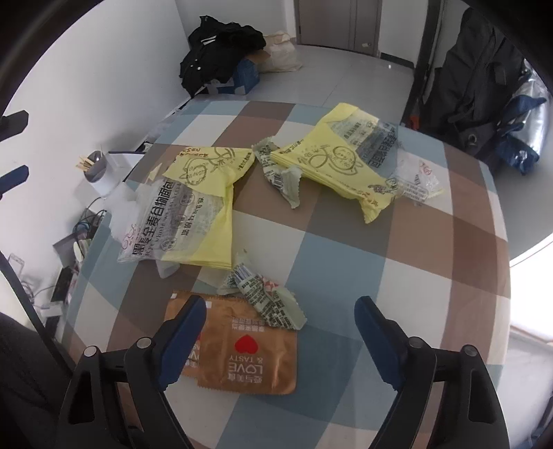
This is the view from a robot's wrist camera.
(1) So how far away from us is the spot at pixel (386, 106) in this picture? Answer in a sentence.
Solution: The spot at pixel (386, 106) sits about 91.3 centimeters away.
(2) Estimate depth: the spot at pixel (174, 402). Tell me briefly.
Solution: Depth: 11.1 centimeters.
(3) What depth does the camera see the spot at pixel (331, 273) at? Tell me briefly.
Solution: Estimated at 14.5 centimeters.
